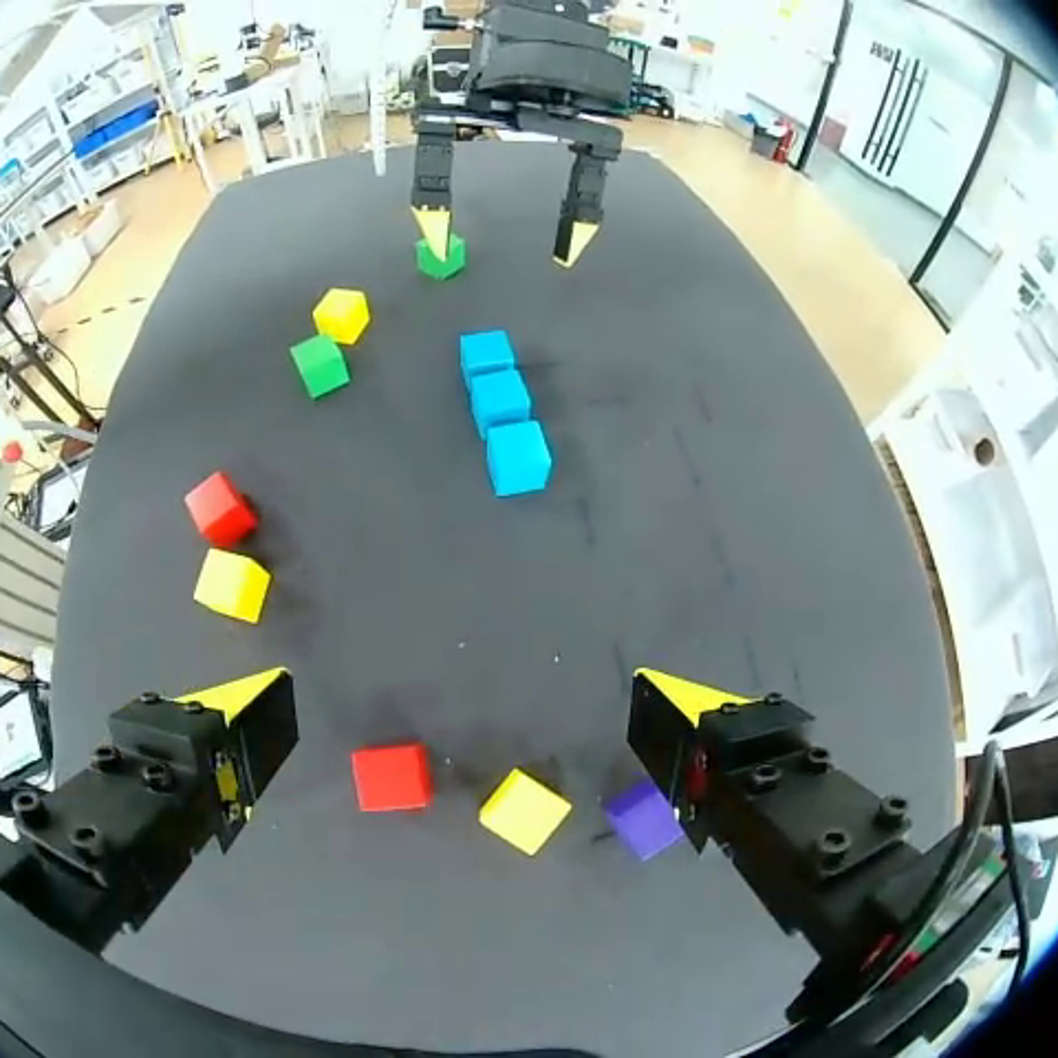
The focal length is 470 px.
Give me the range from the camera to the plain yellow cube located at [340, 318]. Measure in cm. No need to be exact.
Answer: 31 centimetres
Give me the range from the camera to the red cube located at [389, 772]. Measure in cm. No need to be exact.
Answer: 18 centimetres
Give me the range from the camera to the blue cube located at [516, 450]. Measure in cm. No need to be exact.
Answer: 26 centimetres
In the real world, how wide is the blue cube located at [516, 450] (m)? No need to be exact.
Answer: 0.04 metres
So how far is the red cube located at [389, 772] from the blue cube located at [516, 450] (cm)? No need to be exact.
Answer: 18 centimetres
